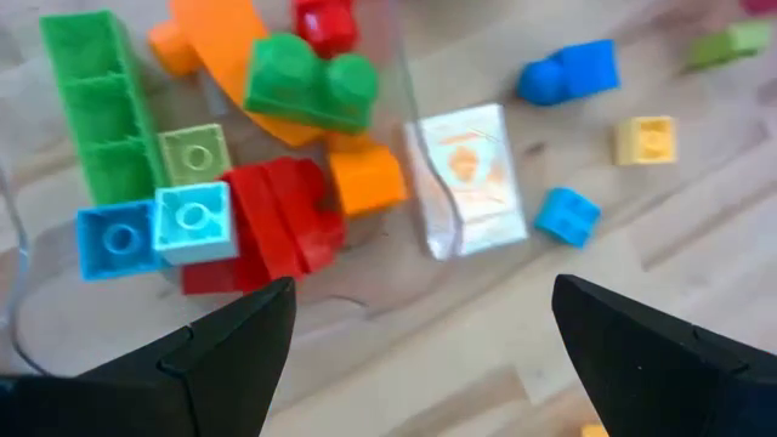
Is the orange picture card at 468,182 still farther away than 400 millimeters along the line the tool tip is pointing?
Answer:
No.
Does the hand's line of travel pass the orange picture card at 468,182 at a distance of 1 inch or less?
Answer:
No.
